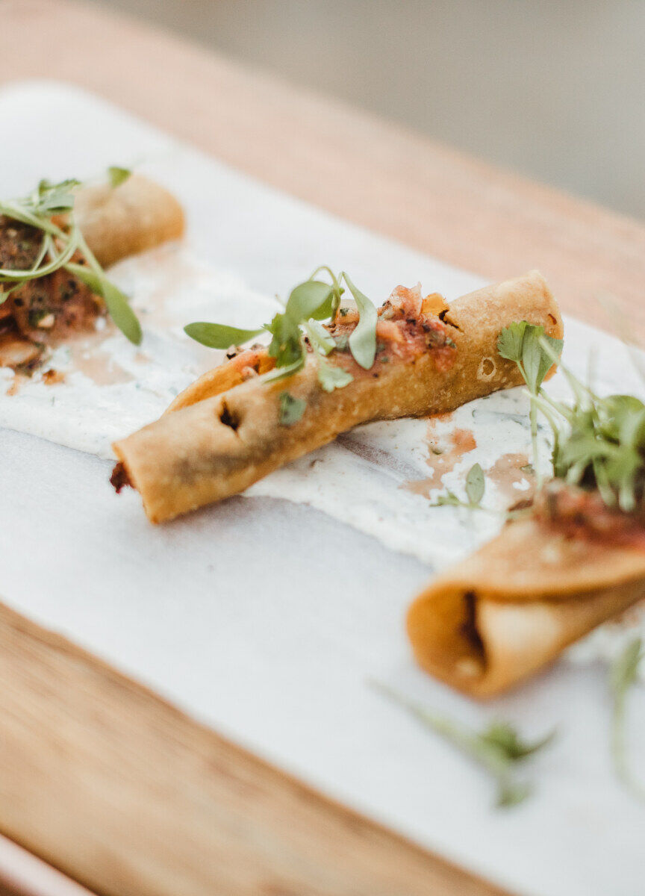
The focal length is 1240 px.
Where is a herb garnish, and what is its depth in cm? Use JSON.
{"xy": [307, 325], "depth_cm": 31.7}
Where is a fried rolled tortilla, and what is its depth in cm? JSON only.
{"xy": [390, 390], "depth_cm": 32.3}
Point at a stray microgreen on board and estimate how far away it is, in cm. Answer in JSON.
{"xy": [482, 745], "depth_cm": 27.0}
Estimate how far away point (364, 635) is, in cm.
29.3
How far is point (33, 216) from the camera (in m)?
0.363
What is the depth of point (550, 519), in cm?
28.7
